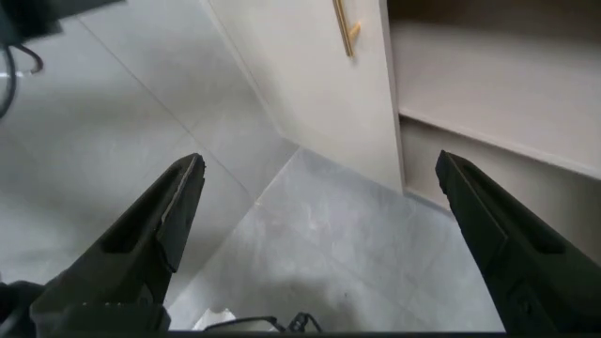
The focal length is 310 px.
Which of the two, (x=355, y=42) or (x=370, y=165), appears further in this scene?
(x=370, y=165)

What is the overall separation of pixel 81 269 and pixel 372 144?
62.8 cm

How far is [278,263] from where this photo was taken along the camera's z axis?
937mm

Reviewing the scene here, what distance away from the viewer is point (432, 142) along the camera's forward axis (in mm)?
768

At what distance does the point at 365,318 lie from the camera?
77.5 centimetres

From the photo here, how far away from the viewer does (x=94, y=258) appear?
0.240 feet

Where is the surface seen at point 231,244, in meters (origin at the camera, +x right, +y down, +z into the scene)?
(-0.230, 0.258, 1.037)

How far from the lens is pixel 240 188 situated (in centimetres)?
98.1

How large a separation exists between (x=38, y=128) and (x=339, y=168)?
0.753 m

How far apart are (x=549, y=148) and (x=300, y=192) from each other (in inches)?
27.46

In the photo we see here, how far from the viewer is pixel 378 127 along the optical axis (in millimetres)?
591

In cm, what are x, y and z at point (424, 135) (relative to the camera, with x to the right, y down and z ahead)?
(32.1, -8.4, 78.8)

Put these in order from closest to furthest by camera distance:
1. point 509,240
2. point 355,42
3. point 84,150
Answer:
point 509,240, point 355,42, point 84,150

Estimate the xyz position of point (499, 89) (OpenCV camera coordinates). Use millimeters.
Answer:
(324, -128, 497)

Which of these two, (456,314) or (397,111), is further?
(456,314)

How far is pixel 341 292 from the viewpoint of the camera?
32.55 inches

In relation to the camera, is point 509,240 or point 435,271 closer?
point 509,240

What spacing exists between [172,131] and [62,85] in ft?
0.749

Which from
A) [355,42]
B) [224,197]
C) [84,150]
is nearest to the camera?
[355,42]

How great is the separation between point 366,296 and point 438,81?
554 mm

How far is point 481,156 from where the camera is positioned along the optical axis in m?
0.705

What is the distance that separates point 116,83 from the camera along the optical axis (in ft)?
1.922

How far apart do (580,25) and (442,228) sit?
0.499 metres
